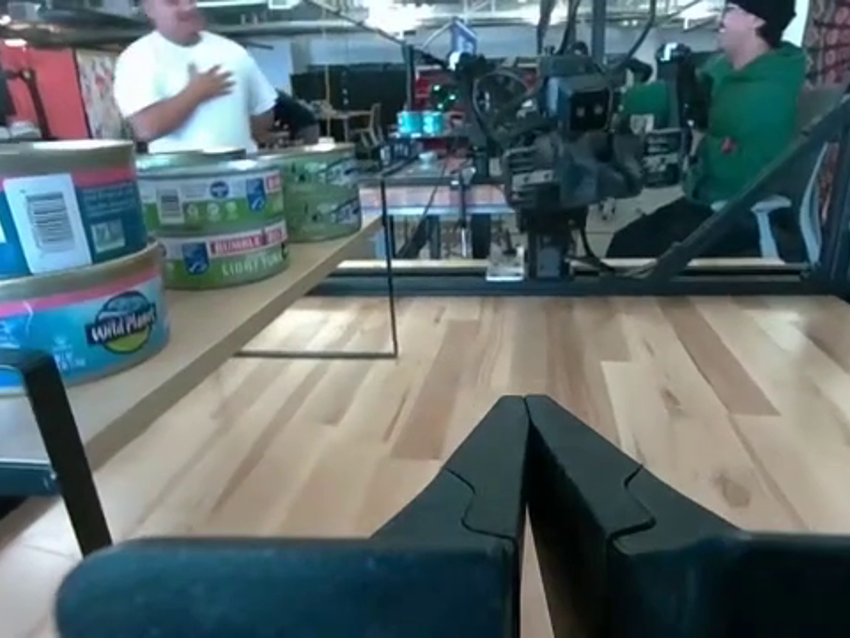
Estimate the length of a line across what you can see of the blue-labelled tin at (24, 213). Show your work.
Actual size ≈ 4.3 cm
Endpoints: (21, 145), (27, 276)
Size in the image = sqrt((27 - 21)^2 + (276 - 145)^2) = 131 px
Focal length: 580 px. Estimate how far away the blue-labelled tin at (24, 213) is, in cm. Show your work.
Depth = focal length * actual size / size in the image = 580 * 4.3 / 131 = 19.0 cm
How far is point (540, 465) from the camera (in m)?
0.086
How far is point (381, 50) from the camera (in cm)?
347.5
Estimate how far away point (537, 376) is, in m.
0.539
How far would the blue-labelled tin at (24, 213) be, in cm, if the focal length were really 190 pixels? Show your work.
Depth = focal length * actual size / size in the image = 190 * 4.3 / 131 = 6.2 cm
